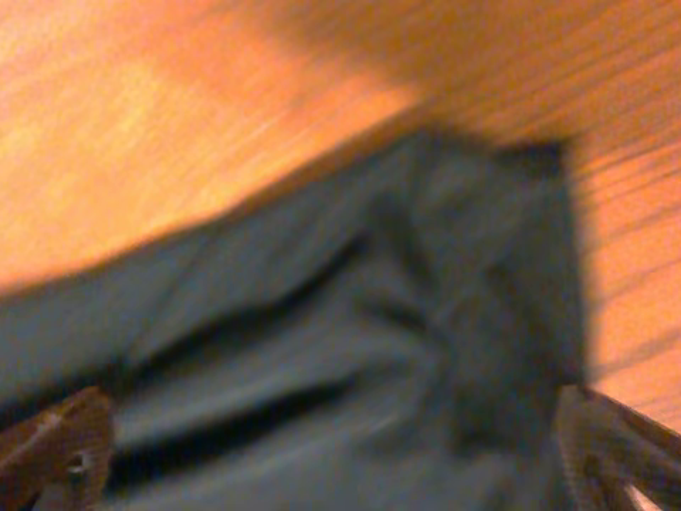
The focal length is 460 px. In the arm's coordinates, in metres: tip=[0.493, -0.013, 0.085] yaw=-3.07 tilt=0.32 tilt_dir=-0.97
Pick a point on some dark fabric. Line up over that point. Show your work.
Dark fabric: at (329, 345)
Spot straight below the gripper: (369, 304)
Offset right in the image ≈ -0.016 m
Offset up in the image ≈ -0.019 m
Image right, in the arm's axes = (cos(yaw), sin(yaw)) = (cos(-3.07), sin(-3.07)) = (-0.997, -0.072)
Image up, in the arm's axes = (-sin(yaw), cos(yaw)) = (0.072, -0.997)
Move = offset right * image right + offset up * image up = -0.016 * (-0.997, -0.072) + (-0.019) * (0.072, -0.997) = (0.015, 0.020) m
Target = tip + move = (0.493, -0.013) + (0.015, 0.020) = (0.508, 0.007) m
Distance to move = sqrt(0.015^2 + 0.020^2) = 0.025 m
Lined up before moving (within 0.02 m)? 0.025 >= 0.02, so no
